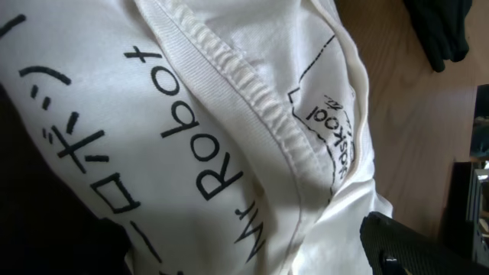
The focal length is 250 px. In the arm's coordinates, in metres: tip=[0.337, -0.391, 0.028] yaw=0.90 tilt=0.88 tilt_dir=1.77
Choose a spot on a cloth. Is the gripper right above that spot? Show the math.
Cloth: pixel (153, 140)
Spot straight below the gripper: (203, 216)
Offset right in the picture ≈ -0.034 m
Offset up in the picture ≈ 0.030 m
Picture right, in the arm's axes = (cos(yaw), sin(yaw)) = (cos(0.90), sin(0.90)) = (0.622, 0.783)
Picture up, in the arm's axes = (-sin(yaw), cos(yaw)) = (-0.783, 0.622)
Move = offset right × picture right + offset up × picture up = -0.034 × (0.622, 0.783) + 0.030 × (-0.783, 0.622) = (-0.045, -0.008) m
Goal = tip + move = (0.337, -0.391) + (-0.045, -0.008) = (0.292, -0.399) m
Distance to move = √((-0.045)² + (-0.008)²) = 0.046 m
Lined up (within 0.02 m)? 0.046 ≥ 0.02, so no
